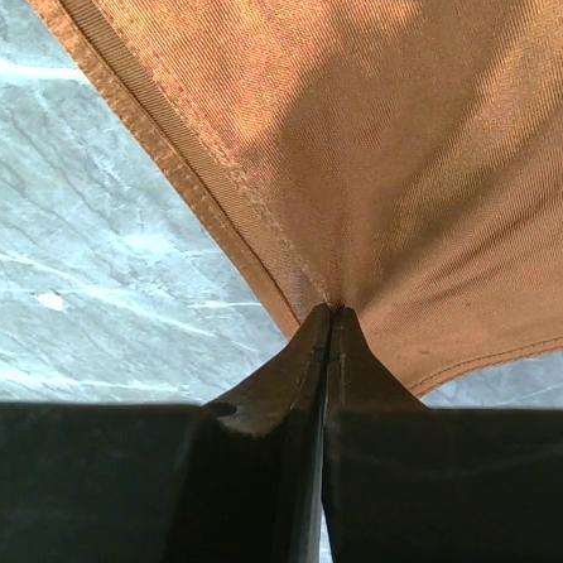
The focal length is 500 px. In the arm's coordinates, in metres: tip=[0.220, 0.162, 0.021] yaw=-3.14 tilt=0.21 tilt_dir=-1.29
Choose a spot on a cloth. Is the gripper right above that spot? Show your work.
Cloth: at (482, 153)
Where the gripper would land: (335, 298)
Error right in the picture ≈ 0.037 m
Error up in the picture ≈ 0.052 m
Picture right, in the arm's axes = (cos(yaw), sin(yaw)) = (cos(-3.14), sin(-3.14)) = (-1.000, -0.002)
Picture up, in the arm's axes = (-sin(yaw), cos(yaw)) = (0.002, -1.000)
Move = error right × picture right + error up × picture up = 0.037 × (-1.000, -0.002) + 0.052 × (0.002, -1.000) = (-0.037, -0.052) m
Target = tip + move = (0.220, 0.162) + (-0.037, -0.052) = (0.183, 0.110) m
Distance to move = √((-0.037)² + (-0.052)²) = 0.064 m
Lined up (within 0.02 m)? 0.064 ≥ 0.02, so no
